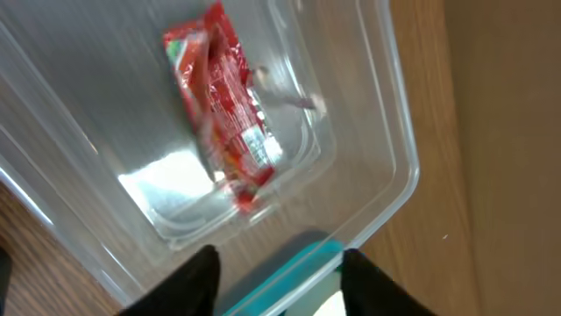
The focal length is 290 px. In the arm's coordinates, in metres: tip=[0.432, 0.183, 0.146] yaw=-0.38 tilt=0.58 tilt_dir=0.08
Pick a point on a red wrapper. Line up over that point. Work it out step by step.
Red wrapper: pixel (203, 47)
Spot straight below the gripper: (183, 165)
Error right in the image ≈ 0.013 m
Error up in the image ≈ 0.085 m
Image right, in the arm's axes = (cos(yaw), sin(yaw)) = (cos(-0.38), sin(-0.38)) = (0.929, -0.371)
Image up, in the arm's axes = (-sin(yaw), cos(yaw)) = (0.371, 0.929)
Move = error right * image right + error up * image up = 0.013 * (0.929, -0.371) + 0.085 * (0.371, 0.929) = (0.044, 0.074) m
Goal = tip + move = (0.432, 0.183) + (0.044, 0.074) = (0.476, 0.257) m
Length of the move = sqrt(0.044^2 + 0.074^2) = 0.086 m
Lined up already (within 0.02 m)? 0.086 >= 0.02, so no
